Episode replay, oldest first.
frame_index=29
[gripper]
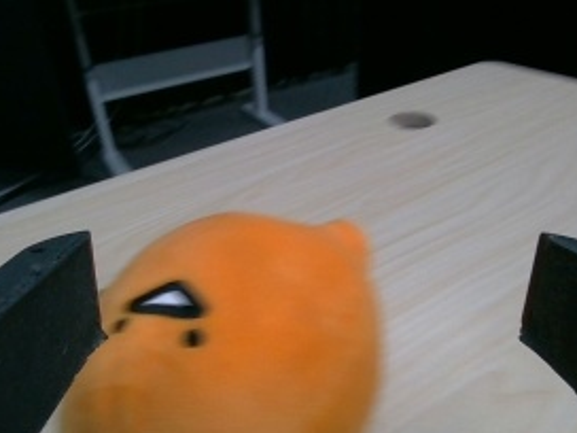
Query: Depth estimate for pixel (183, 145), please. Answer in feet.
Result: 6.9ft
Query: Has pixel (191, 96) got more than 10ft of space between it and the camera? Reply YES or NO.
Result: NO
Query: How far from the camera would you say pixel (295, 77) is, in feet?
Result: 8.3ft
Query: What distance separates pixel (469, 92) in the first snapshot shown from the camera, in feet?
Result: 1.9ft
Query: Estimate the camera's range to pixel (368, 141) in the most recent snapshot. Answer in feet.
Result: 1.6ft
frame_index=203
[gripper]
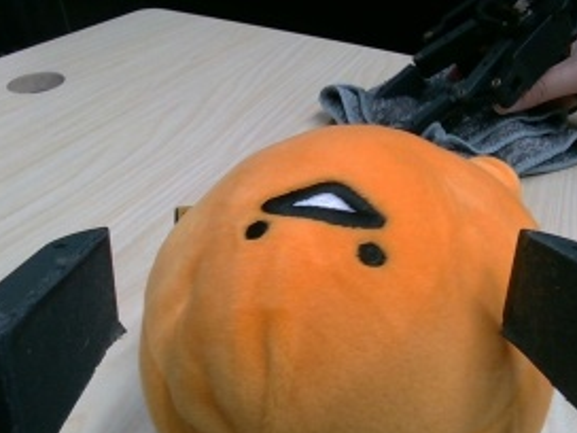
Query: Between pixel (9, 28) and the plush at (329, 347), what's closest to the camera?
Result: the plush at (329, 347)
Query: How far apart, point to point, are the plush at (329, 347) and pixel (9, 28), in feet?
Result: 8.2ft
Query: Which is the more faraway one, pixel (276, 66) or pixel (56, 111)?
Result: pixel (276, 66)
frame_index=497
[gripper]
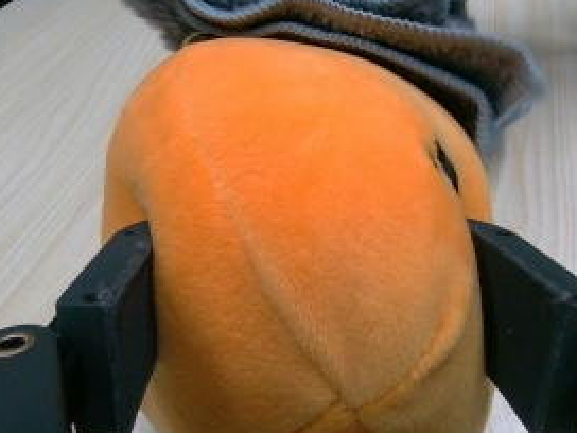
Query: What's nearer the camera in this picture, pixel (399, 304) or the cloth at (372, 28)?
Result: pixel (399, 304)
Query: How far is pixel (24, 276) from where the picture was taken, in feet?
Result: 0.7ft
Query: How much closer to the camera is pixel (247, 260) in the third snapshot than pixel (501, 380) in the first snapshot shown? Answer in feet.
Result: 0.6ft
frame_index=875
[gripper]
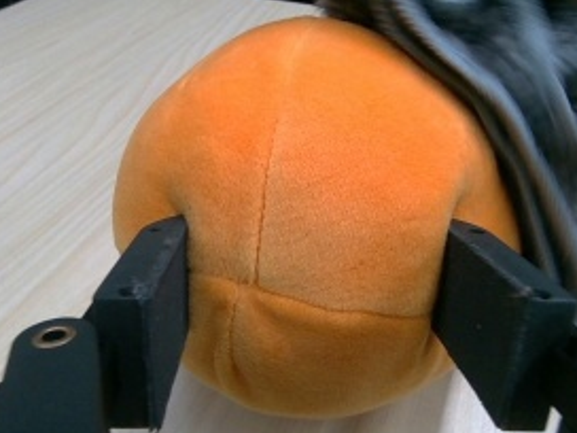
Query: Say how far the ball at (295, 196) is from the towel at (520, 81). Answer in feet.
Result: 0.3ft
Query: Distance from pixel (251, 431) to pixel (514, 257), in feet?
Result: 0.4ft
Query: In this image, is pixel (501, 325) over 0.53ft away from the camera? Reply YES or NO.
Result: NO
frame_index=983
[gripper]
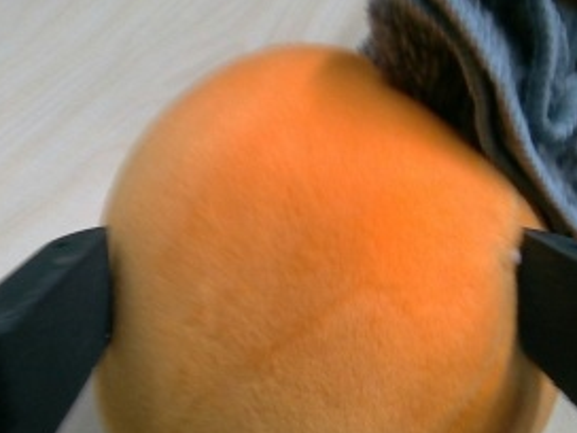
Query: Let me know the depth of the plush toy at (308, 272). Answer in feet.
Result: 0.3ft
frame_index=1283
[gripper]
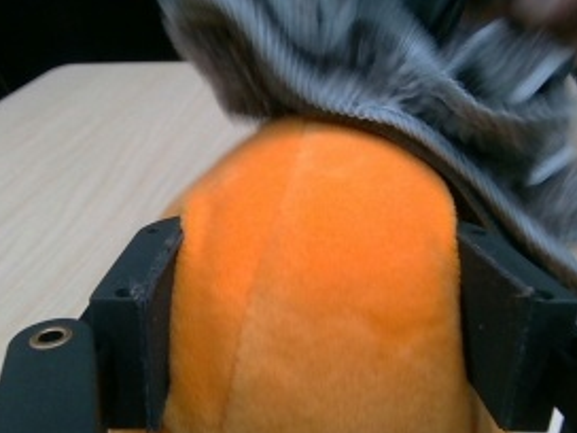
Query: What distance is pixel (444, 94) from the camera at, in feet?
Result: 0.4ft
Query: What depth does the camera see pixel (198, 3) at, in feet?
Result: 0.4ft
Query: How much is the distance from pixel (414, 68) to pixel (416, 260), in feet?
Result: 0.2ft
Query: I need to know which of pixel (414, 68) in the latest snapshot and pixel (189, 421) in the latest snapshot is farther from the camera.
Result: pixel (414, 68) in the latest snapshot
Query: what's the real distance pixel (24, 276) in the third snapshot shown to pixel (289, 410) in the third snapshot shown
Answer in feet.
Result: 0.7ft
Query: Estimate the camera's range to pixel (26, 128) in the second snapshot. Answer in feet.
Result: 1.1ft
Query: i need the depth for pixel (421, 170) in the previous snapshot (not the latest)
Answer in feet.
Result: 0.3ft
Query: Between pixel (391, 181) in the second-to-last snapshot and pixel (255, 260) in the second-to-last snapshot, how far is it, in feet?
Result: 0.1ft
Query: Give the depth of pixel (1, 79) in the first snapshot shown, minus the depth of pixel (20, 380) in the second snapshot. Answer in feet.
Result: 4.6ft
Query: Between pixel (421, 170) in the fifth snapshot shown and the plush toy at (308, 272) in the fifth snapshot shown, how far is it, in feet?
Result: 0.1ft
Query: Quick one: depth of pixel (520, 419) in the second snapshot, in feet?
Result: 0.3ft
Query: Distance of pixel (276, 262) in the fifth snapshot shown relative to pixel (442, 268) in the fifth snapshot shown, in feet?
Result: 0.1ft
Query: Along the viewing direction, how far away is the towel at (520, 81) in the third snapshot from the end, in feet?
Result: 0.4ft
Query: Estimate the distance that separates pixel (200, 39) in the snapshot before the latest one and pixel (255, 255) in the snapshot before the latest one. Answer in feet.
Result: 0.8ft
